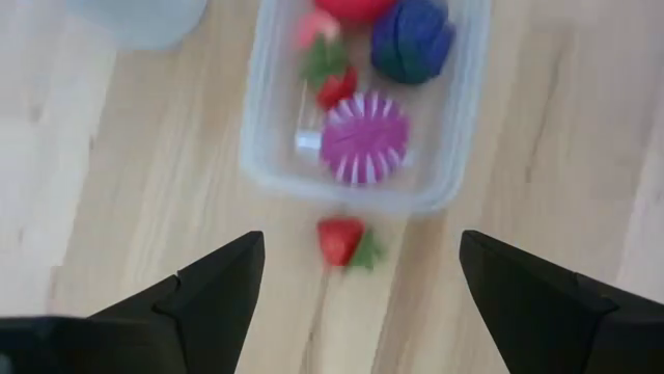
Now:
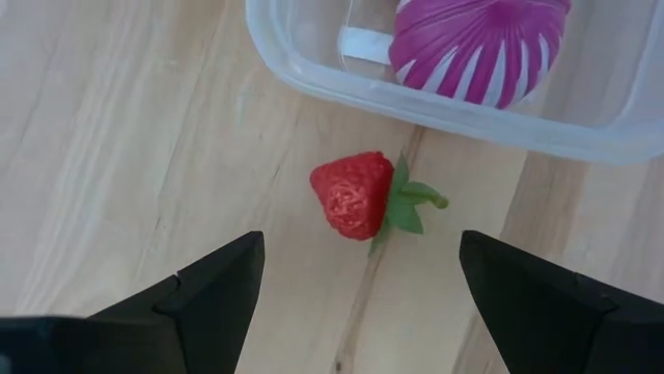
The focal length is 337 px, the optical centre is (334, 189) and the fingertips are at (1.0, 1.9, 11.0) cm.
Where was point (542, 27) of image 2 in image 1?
[390, 141]
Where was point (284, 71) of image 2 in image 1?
[259, 184]
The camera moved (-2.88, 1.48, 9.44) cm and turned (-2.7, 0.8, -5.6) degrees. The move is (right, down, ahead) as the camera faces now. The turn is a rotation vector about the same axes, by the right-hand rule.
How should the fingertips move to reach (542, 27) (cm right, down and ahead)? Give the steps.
Same point in image 1: (390, 141)
Lens distortion: small
With the camera's turn undone = (390, 141) rotated by (2.7, -0.8, 5.6) degrees = (391, 130)
Parallax in x = 391 - 542 = -151 px
Pixels from centre = 391 - 334 = 57 px
Depth = (focal length * move right - pixels from centre * move ahead) / parallax = (337 * (-2.88) - 57 * 9.44) / (-151) = (-970.56 - 538.08) / (-151) = -1508.64 / (-151) = 10.0 cm
Right of the camera = (x - centre x) * depth / focal length = (542 - 334) * 10.0 / 337 = 6.2 cm
Down from the camera = (y - centre y) * depth / focal length = (27 - 189) * 10.0 / 337 = -4.8 cm
Offset = (right, down, depth) - fingertips = (6.2, -4.8, 10.0) - (1.0, 1.9, 11.0) = (5.2, -6.7, -1.0) cm
Would the fingertips close on that exact spot? no
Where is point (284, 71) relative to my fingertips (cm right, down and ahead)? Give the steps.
Same point in image 1: (259, 184)
Lens distortion: small
With the camera's turn undone = (259, 184) rotated by (2.7, -0.8, 5.6) degrees = (256, 161)
Parallax in y = 161 - 71 = 90 px
Pixels from centre = 161 - 189 = -28 px
Depth = (focal length * move down - pixels from centre * move ahead) / parallax = (337 * 1.48 - (-28) * 9.44) / 90 = (498.76 - (-264.32)) / 90 = 763.08 / 90 = 8.5 cm
Right of the camera = (x - centre x) * depth / focal length = (284 - 334) * 8.5 / 337 = -1.3 cm
Down from the camera = (y - centre y) * depth / focal length = (71 - 189) * 8.5 / 337 = -3.0 cm
Offset = (right, down, depth) - fingertips = (-1.3, -3.0, 8.5) - (1.0, 1.9, 11.0) = (-2.3, -4.9, -2.5) cm
Would the fingertips close on that exact spot? no
